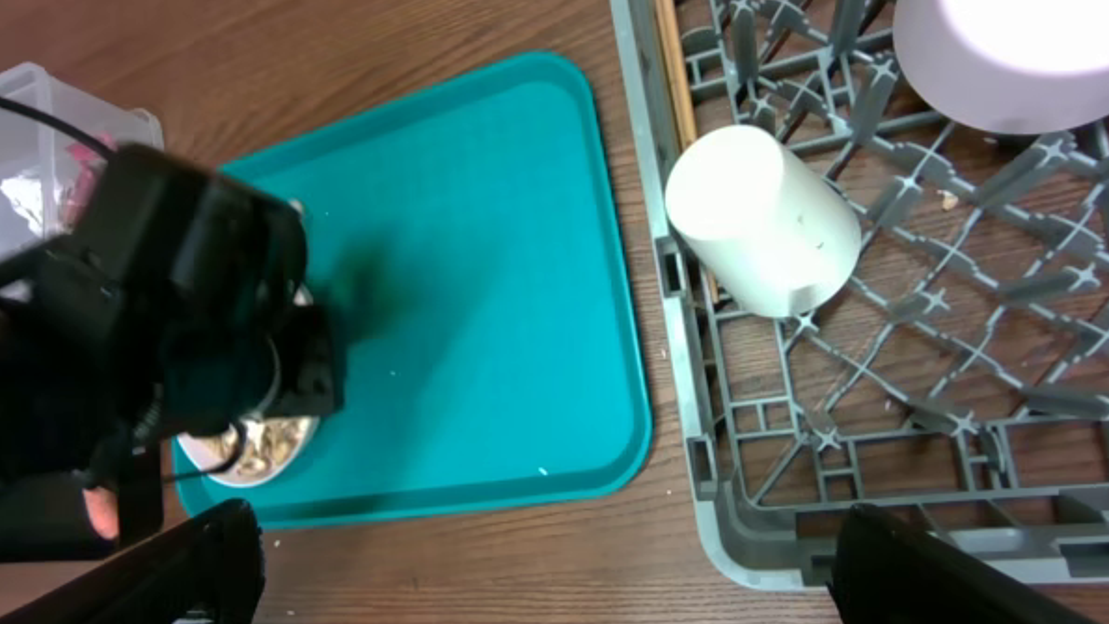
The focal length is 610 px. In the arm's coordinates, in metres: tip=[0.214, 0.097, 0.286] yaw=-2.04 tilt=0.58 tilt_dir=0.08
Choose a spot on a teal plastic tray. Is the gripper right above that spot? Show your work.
Teal plastic tray: pixel (466, 271)
Going straight down, the gripper lands at: (687, 414)
Error right in the picture: about -0.167 m
Error up in the picture: about 0.087 m
Picture right, in the arm's axes = (cos(yaw), sin(yaw)) = (cos(-2.04), sin(-2.04)) = (-0.452, -0.892)
Picture up, in the arm's axes = (-sin(yaw), cos(yaw)) = (0.892, -0.452)
Move = error right * picture right + error up * picture up = -0.167 * (-0.452, -0.892) + 0.087 * (0.892, -0.452) = (0.153, 0.110) m
New position = tip + move = (0.214, 0.097) + (0.153, 0.110) = (0.367, 0.207) m
Length of the move = sqrt(0.153^2 + 0.110^2) = 0.188 m
Lined up (within 0.02 m)? 0.188 >= 0.02, so no
